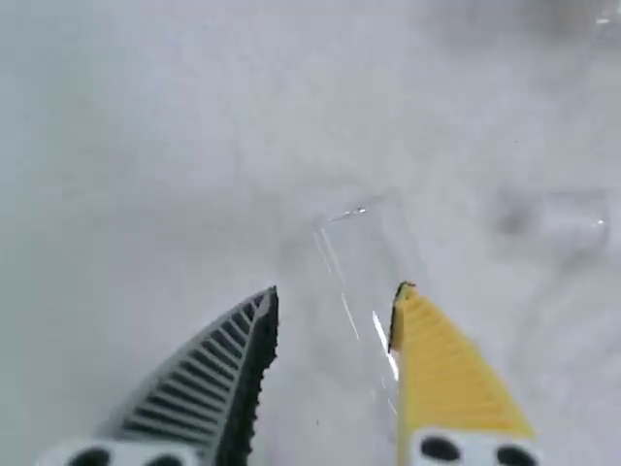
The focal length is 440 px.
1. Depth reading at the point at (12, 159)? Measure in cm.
21.9 cm
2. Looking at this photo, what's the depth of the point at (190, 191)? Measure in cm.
20.2 cm
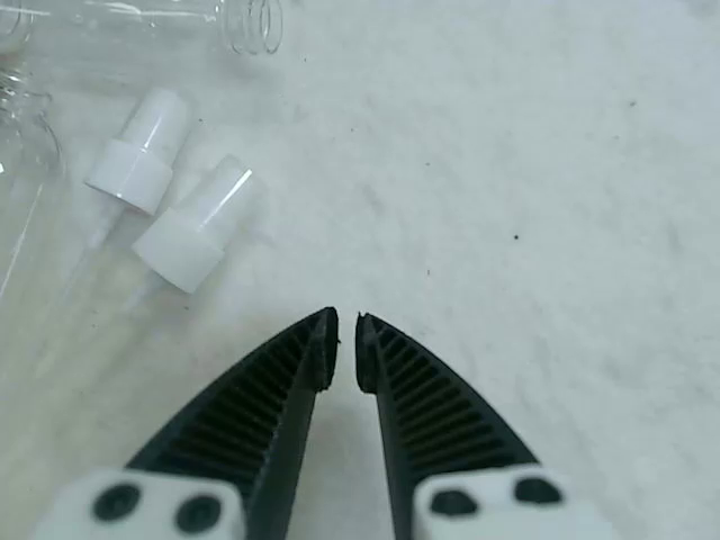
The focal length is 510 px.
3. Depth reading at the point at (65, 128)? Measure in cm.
19.1 cm
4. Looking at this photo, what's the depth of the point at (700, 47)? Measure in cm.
15.9 cm
